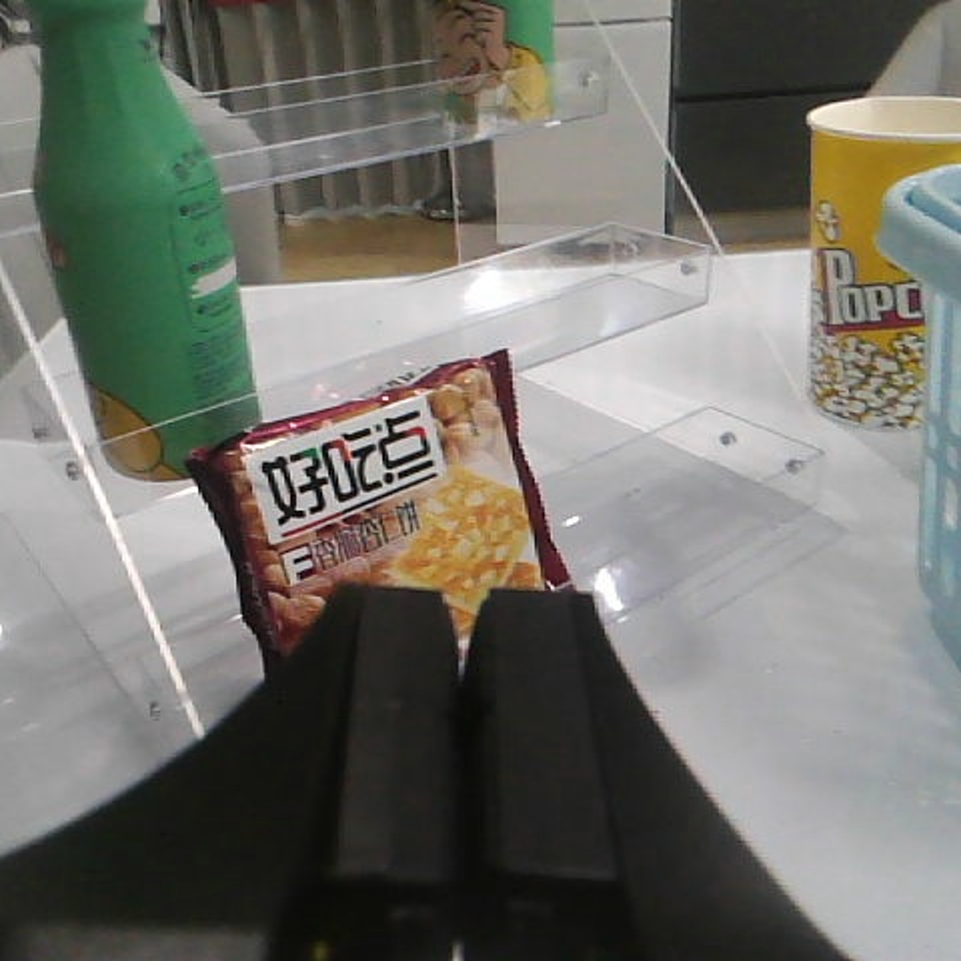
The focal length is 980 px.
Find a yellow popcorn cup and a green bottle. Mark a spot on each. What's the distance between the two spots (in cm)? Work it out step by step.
Yellow popcorn cup: pixel (855, 215), depth: about 55.4 cm
Green bottle: pixel (141, 241), depth: about 34.6 cm
Offset across the image: about 33.7 cm
Depth offset = 55.4 - 34.6 = 20.8 cm
Straight-line distance = sqrt(offset across the image^2 + depth offset^2) = sqrt(33.7^2 + 20.8^2) = 39.6 cm
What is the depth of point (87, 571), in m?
0.520
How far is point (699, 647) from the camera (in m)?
0.435
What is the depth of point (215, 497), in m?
0.356
